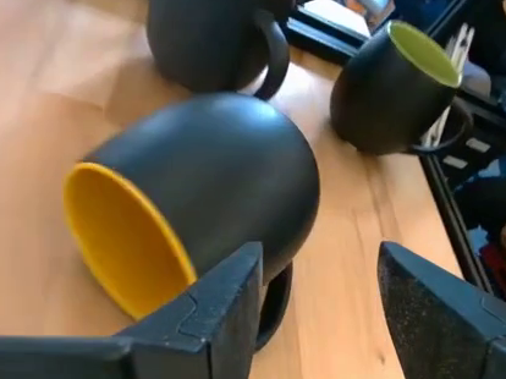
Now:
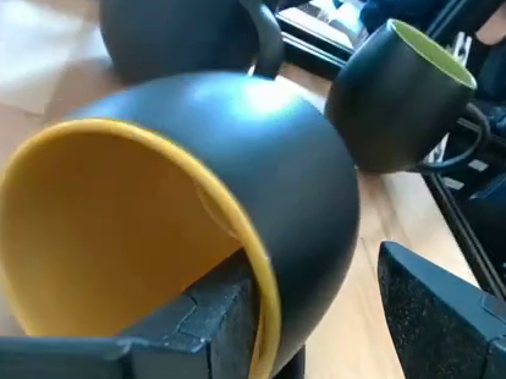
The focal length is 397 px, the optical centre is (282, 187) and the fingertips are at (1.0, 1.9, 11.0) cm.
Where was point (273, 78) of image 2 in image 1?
[274, 91]
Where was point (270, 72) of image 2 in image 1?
[278, 79]
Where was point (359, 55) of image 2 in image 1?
[358, 57]
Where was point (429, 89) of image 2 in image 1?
[418, 87]
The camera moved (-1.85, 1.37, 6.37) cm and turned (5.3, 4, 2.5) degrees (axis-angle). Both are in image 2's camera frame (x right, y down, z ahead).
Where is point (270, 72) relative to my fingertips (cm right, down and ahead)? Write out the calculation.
Match in image 1: (278, 79)
Lens distortion: small
With the camera's turn undone = (278, 79) rotated by (-5.3, -4, -2.5) degrees = (247, 118)
Parallax in y = 118 - 72 = 46 px
Pixels from centre = 118 - 187 = -69 px
Depth = (focal length * move down - pixels from centre * move ahead) / parallax = (397 * 1.37 - (-69) * 6.37) / 46 = (543.89 - (-439.53)) / 46 = 983.42 / 46 = 21.4 cm
Right of the camera = (x - centre x) * depth / focal length = (270 - 282) * 21.4 / 397 = -0.6 cm
Down from the camera = (y - centre y) * depth / focal length = (72 - 187) * 21.4 / 397 = -6.2 cm
Offset = (right, down, depth) - fingertips = (-0.6, -6.2, 21.4) - (1.0, 1.9, 11.0) = (-1.6, -8.1, 10.4) cm
Between the fingers? no
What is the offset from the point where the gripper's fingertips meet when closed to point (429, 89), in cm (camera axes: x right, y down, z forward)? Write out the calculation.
Match in image 1: (418, 87)
Lens distortion: small
With the camera's turn undone = (418, 87) rotated by (-5.3, -4, -2.5) degrees = (382, 122)
Parallax in x = 382 - 429 = -47 px
Pixels from centre = 382 - 282 = 100 px
Depth = (focal length * move right - pixels from centre * move ahead) / parallax = (397 * (-1.85) - 100 * 6.37) / (-47) = (-734.45 - 637) / (-47) = -1371.45 / (-47) = 29.2 cm
Right of the camera = (x - centre x) * depth / focal length = (429 - 282) * 29.2 / 397 = 10.8 cm
Down from the camera = (y - centre y) * depth / focal length = (89 - 187) * 29.2 / 397 = -7.2 cm
Offset = (right, down, depth) - fingertips = (10.8, -7.2, 29.2) - (1.0, 1.9, 11.0) = (9.8, -9.1, 18.2) cm
Between the fingers? no
